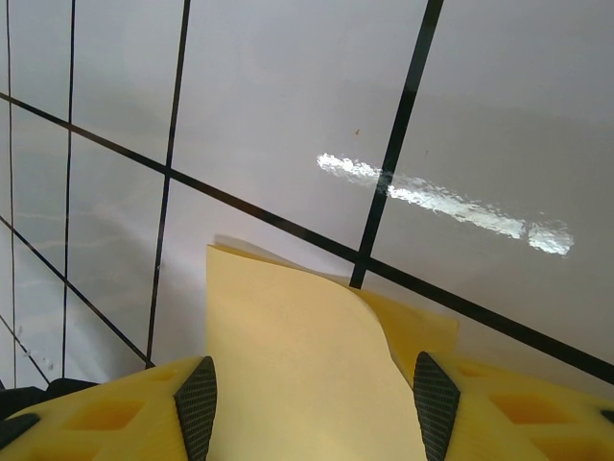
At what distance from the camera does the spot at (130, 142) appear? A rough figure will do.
180 millimetres
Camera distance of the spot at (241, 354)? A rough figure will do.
149 millimetres
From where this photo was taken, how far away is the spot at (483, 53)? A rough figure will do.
86 millimetres
